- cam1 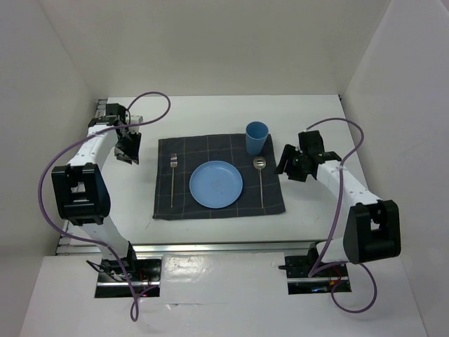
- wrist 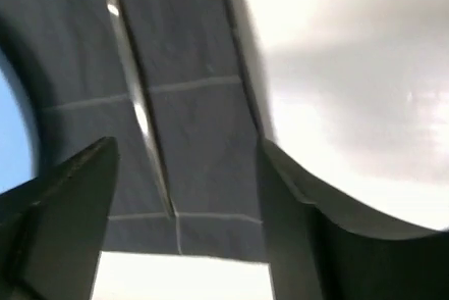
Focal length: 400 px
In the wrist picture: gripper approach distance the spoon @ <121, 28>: 0.09 m
